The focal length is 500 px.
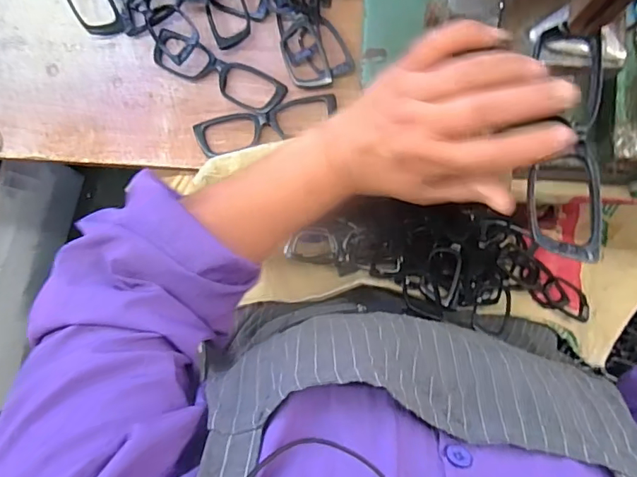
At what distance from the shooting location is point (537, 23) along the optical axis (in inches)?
11.75

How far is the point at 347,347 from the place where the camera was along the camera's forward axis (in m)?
0.27

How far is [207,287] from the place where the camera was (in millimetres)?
329

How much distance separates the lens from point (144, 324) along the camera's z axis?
289mm

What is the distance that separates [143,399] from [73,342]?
2.35 inches

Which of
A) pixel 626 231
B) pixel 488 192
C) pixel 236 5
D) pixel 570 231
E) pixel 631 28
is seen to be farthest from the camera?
pixel 626 231

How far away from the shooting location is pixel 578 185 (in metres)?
0.47

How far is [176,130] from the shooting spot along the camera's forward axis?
0.50 m

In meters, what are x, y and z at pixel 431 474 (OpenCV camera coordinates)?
(0.054, 0.112, 0.237)

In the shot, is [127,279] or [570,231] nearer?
[127,279]

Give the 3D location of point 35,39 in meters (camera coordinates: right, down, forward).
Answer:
(-0.291, -0.205, 0.513)

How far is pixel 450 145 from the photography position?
0.27 meters

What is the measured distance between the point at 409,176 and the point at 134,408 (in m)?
0.20

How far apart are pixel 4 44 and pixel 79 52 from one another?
0.08m

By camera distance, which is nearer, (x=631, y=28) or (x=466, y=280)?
(x=631, y=28)

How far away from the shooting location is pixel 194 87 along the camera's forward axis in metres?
0.50

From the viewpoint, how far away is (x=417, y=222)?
22.41 inches

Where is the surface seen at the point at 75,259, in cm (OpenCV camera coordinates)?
(-15.0, 1.3, 30.8)

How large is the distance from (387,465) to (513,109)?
0.19 m

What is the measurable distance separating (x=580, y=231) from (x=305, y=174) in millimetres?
516

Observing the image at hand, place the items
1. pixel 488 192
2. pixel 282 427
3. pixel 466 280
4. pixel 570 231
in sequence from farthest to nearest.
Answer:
pixel 570 231
pixel 466 280
pixel 488 192
pixel 282 427

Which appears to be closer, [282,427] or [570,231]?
[282,427]

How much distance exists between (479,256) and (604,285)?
0.35 meters
